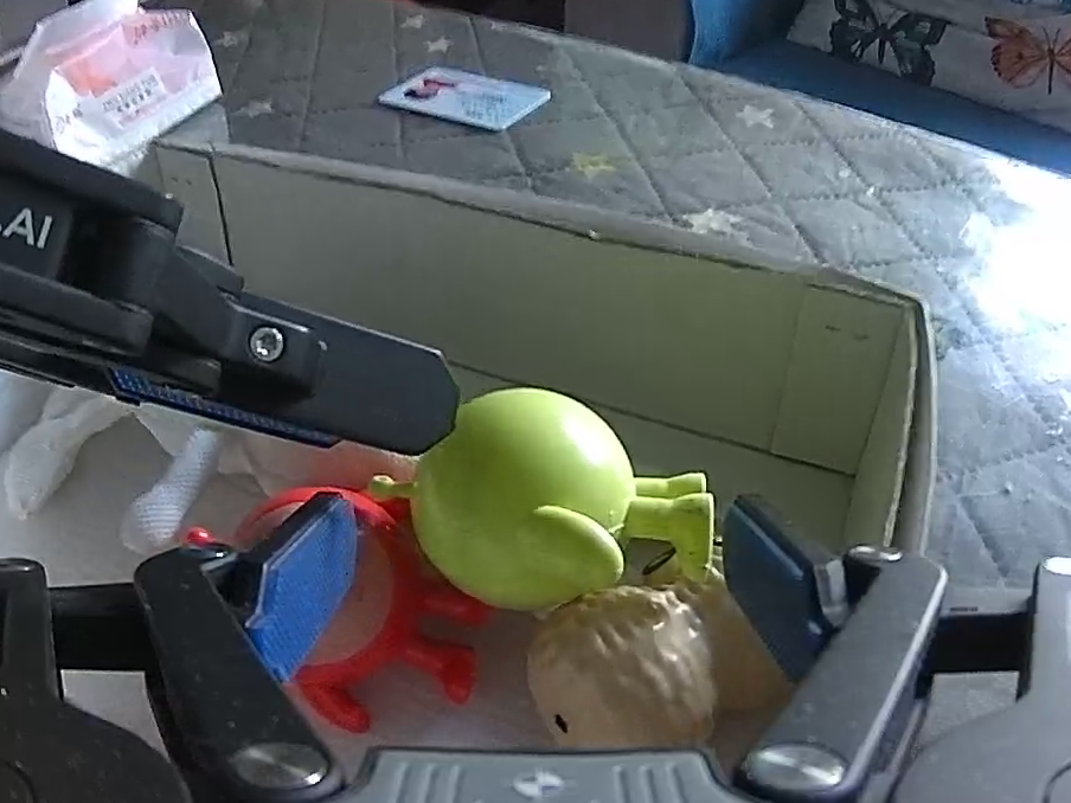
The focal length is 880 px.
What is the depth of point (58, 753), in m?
0.053
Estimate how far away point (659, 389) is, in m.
0.281
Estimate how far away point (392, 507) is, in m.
0.204
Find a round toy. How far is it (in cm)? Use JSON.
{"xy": [527, 500], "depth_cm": 17.6}
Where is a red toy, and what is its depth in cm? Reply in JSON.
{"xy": [376, 628], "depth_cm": 18.3}
